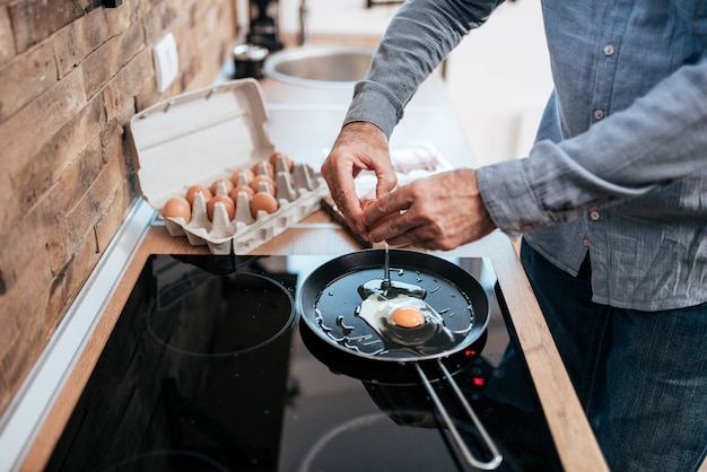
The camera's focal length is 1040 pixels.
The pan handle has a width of 0.03 meters.
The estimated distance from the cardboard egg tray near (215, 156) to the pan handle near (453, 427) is 0.71 meters.
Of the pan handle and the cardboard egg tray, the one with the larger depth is the cardboard egg tray.
